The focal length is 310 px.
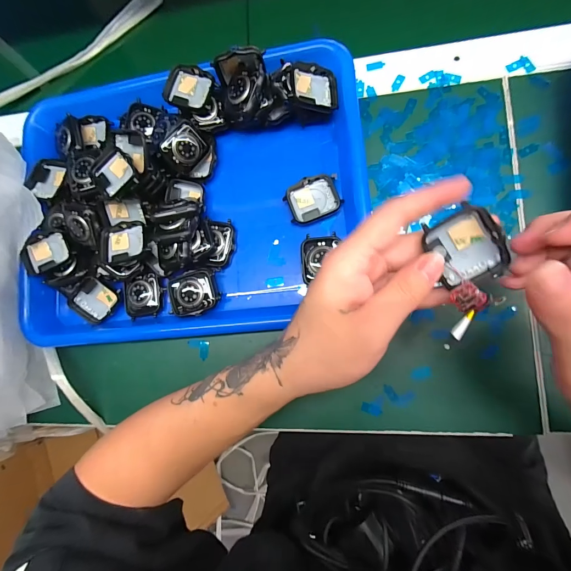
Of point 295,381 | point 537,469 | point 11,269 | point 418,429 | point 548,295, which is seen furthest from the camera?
point 537,469

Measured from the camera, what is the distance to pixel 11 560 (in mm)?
211

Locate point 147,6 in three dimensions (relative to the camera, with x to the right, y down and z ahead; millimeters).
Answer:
(-152, -308, 346)

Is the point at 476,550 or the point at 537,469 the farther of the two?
the point at 537,469

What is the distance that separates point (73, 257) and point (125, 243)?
6.0cm

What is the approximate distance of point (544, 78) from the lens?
0.882 feet

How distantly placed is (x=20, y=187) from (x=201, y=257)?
0.632ft

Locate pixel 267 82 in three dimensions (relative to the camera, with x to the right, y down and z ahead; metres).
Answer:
(-0.015, -0.176, 0.271)

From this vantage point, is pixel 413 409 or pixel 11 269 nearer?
pixel 413 409

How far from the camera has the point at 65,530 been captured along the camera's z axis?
8.76 inches

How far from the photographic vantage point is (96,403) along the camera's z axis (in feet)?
1.000

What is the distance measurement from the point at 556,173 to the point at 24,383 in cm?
50.2

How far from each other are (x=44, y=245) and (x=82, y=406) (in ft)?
0.523

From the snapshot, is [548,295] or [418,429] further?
[418,429]

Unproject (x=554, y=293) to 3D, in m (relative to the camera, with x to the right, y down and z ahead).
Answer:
(0.126, 0.004, 0.146)

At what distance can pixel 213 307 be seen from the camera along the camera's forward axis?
284mm

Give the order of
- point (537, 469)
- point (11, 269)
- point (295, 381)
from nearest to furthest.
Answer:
point (295, 381) < point (11, 269) < point (537, 469)

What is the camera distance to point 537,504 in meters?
0.358

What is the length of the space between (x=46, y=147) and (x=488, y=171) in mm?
434

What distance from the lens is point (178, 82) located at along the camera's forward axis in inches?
11.39

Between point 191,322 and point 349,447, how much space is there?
9.56 inches

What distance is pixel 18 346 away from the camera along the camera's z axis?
294mm

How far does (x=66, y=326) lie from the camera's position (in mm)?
318
